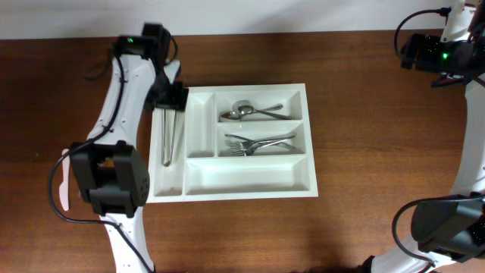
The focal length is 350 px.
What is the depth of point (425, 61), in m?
0.654
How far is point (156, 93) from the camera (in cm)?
73.8
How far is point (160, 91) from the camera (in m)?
0.735
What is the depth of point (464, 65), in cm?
50.8
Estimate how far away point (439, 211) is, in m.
0.463
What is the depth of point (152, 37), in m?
0.626
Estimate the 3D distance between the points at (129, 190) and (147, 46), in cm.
25.4
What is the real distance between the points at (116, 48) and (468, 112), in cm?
57.3
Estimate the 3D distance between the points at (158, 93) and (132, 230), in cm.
29.3
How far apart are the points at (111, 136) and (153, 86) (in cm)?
21.9
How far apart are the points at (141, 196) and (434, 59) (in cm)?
58.1
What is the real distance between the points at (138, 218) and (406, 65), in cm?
58.4
